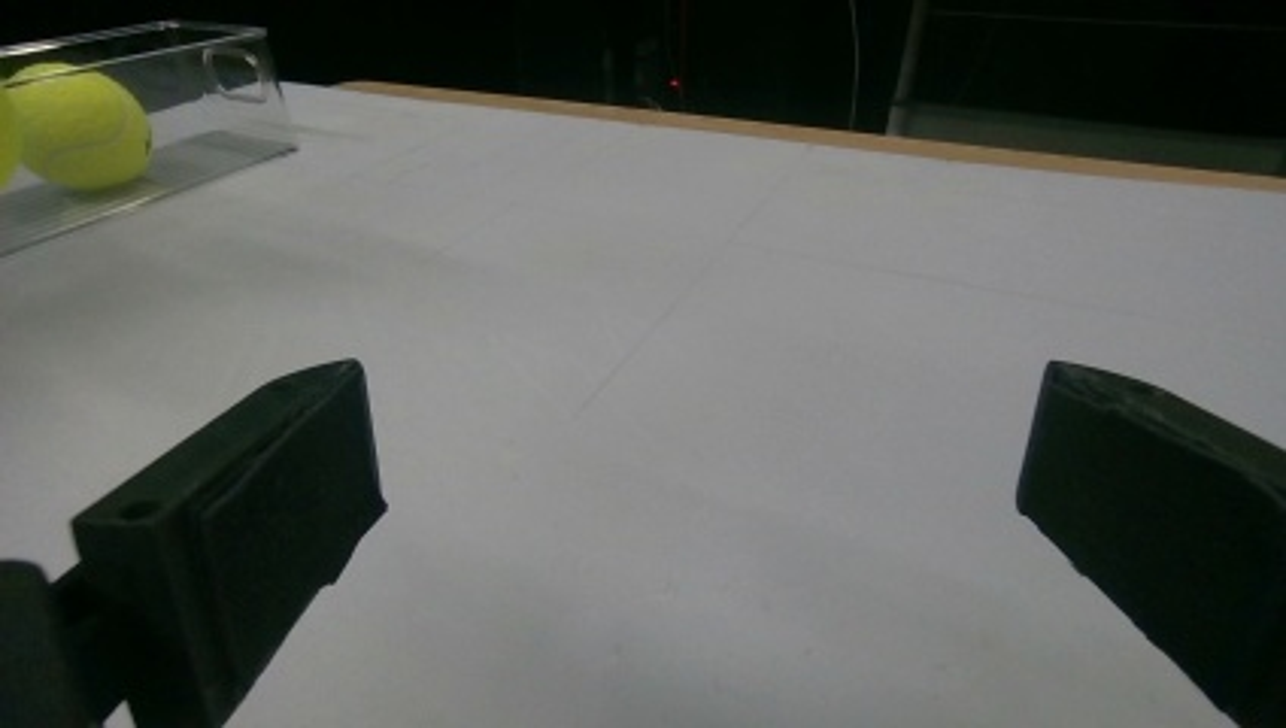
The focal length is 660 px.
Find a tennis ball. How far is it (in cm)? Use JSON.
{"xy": [83, 116], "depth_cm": 32.4}
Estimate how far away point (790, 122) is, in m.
1.645
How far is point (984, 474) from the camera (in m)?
0.184
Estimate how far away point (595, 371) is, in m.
0.227
